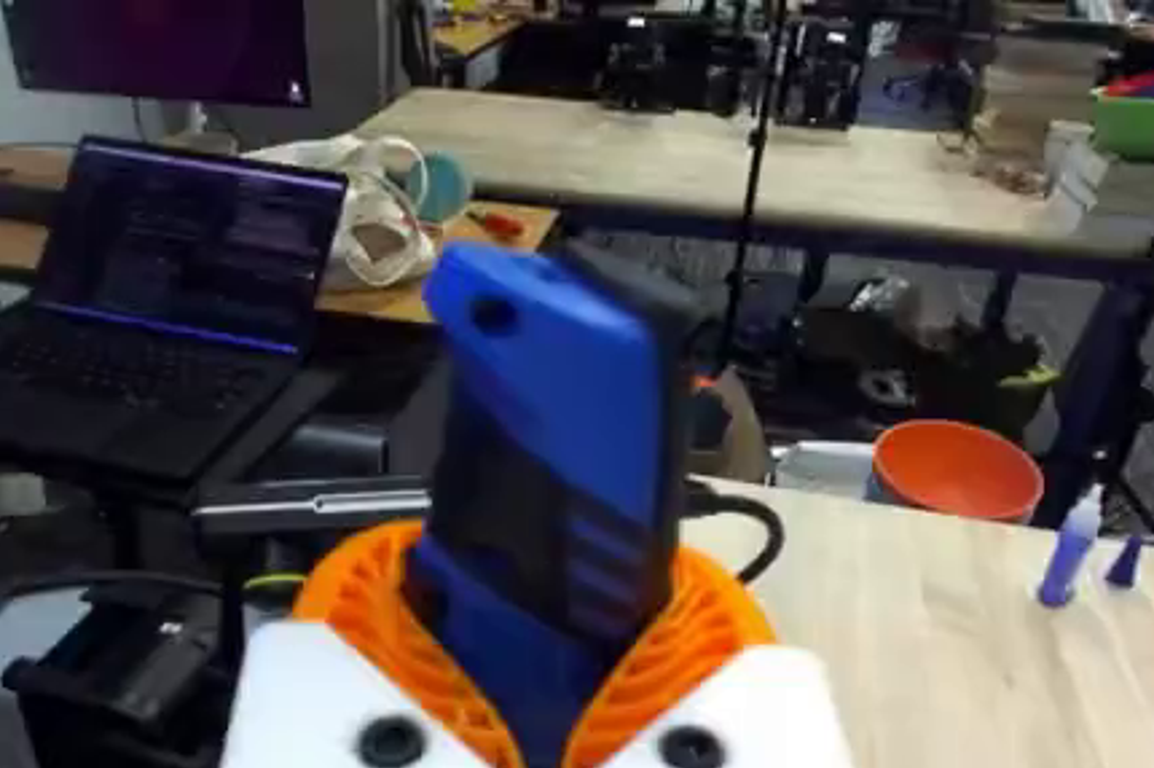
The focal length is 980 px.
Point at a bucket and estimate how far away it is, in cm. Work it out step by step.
Pixel: (946, 468)
Edge pixels: (876, 453), (1042, 484)
Span in the image = sqrt((1042 - 876)**2 + (484 - 453)**2) = 169 px
Real span ~ 14.9 cm
Depth = focal length * real span / span in the image = 980 * 14.9 / 169 = 86.4 cm
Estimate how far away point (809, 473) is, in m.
1.04
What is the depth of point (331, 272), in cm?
132.4
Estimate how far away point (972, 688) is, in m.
0.66
